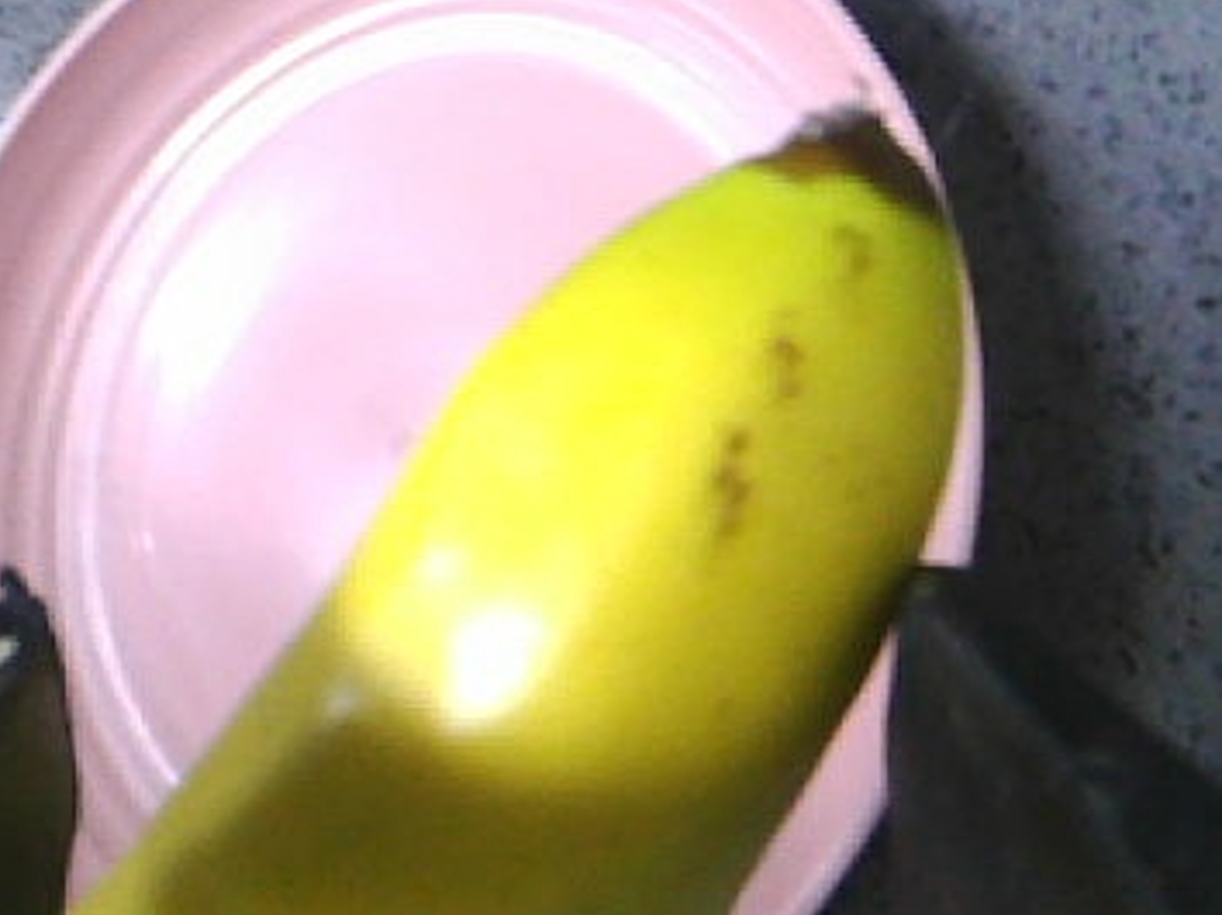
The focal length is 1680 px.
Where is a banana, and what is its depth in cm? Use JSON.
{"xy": [443, 871], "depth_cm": 10.8}
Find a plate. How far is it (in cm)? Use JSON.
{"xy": [412, 74], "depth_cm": 29.4}
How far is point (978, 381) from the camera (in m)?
0.22
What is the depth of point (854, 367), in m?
0.11
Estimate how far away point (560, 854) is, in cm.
10.7
